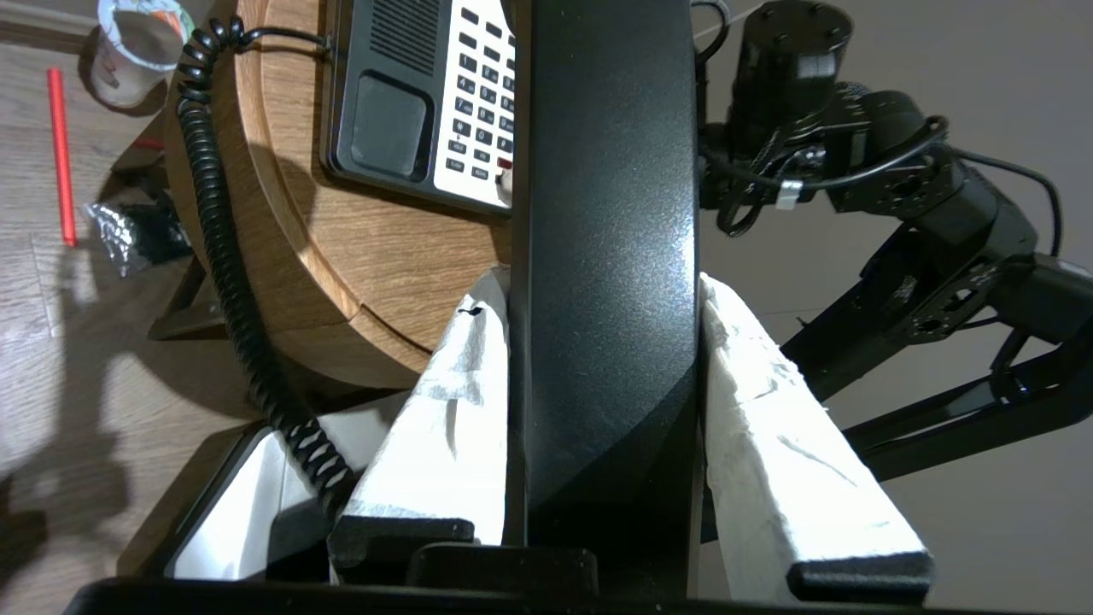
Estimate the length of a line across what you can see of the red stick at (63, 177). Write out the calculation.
True span: about 23.5 cm
Endpoints: (54, 67), (69, 246)
Span in the image = sqrt((69 - 54)^2 + (246 - 67)^2) = 180 px
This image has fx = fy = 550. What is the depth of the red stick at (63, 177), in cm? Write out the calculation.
Depth = focal length * true span / span in the image = 550 * 23.5 / 180 = 71.8 cm
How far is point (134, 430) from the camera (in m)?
0.75
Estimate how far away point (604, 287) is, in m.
0.10
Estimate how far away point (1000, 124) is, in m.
0.74
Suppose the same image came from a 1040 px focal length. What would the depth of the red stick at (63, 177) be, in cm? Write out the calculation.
Depth = focal length * true span / span in the image = 1040 * 23.5 / 180 = 135.8 cm
